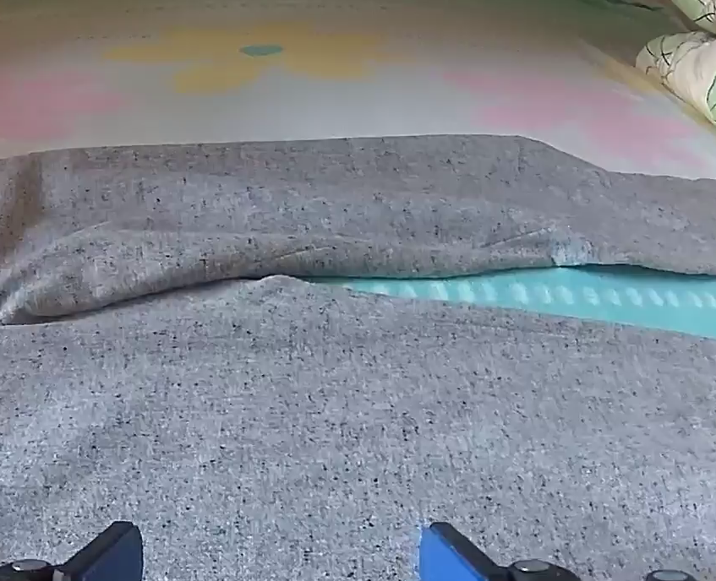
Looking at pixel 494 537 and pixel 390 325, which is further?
pixel 390 325

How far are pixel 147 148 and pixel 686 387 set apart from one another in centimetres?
39.8

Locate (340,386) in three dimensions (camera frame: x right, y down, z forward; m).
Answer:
(-0.008, 0.044, 0.286)

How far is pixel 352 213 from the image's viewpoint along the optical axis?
15.61 inches

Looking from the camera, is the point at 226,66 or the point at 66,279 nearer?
the point at 66,279

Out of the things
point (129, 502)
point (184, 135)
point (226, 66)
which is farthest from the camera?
point (226, 66)

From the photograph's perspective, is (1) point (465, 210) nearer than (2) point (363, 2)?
Yes

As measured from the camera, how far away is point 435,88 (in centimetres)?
64.6

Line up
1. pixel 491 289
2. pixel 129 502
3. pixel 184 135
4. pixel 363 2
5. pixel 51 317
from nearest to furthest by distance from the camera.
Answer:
pixel 129 502 → pixel 51 317 → pixel 491 289 → pixel 184 135 → pixel 363 2

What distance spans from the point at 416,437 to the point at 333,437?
1.44 inches

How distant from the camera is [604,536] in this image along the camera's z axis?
0.787 feet

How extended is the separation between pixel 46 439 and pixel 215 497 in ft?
0.262

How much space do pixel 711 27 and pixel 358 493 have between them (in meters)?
0.878

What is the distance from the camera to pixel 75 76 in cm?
58.6

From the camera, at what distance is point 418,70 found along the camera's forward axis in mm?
683

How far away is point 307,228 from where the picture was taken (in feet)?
1.277

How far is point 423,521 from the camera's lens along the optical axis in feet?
0.770

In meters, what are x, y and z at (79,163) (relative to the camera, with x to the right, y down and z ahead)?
(-0.198, -0.099, 0.419)

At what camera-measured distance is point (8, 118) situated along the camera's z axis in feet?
1.644

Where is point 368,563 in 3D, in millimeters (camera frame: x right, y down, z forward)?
(6, 101, 218)

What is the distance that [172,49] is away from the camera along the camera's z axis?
0.665 metres

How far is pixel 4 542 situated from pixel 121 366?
10.3 cm

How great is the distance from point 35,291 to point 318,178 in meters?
0.222
